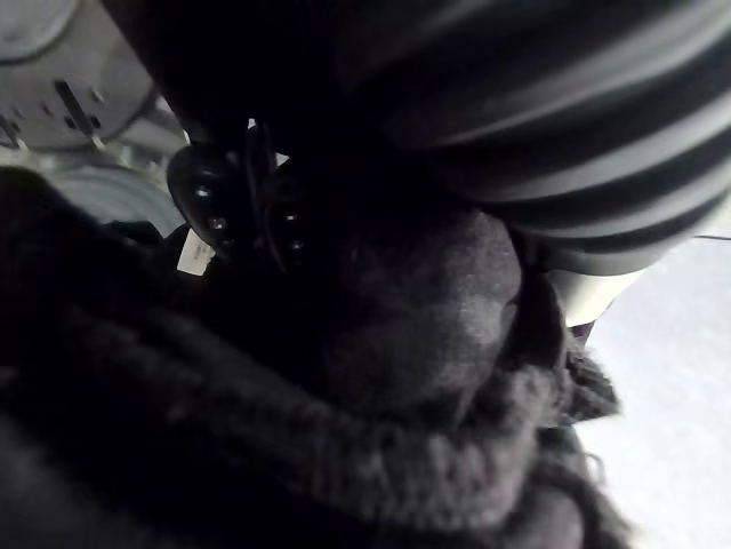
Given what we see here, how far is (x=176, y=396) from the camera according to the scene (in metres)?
0.055

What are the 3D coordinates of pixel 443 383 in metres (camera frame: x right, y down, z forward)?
(0.014, 0.019, 0.067)

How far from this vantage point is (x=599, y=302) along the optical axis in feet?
0.298

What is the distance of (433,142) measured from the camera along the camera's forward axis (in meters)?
0.065

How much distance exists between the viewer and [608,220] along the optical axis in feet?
0.210

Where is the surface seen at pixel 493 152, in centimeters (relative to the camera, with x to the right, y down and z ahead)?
(2.2, -2.5, 6.3)

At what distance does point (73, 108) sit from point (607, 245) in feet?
1.217

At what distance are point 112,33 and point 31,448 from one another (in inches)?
11.21

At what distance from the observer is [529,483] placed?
0.062 meters

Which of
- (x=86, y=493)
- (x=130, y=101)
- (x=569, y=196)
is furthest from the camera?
(x=130, y=101)

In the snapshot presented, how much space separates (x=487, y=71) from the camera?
0.170 ft

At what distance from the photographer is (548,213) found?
70mm

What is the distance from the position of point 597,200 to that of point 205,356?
0.252ft

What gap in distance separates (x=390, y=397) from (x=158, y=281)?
50 millimetres

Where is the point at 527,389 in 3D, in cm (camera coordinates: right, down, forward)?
(3.1, 2.0, 6.8)

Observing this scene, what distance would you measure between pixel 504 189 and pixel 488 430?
46 mm

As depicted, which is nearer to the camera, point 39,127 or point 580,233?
point 580,233

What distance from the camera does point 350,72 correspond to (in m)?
0.061

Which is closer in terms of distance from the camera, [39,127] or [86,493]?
[86,493]

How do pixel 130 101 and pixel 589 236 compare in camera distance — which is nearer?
pixel 589 236

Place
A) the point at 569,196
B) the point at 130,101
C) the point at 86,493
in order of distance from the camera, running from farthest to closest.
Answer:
the point at 130,101, the point at 569,196, the point at 86,493

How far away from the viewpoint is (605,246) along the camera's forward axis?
0.074 metres
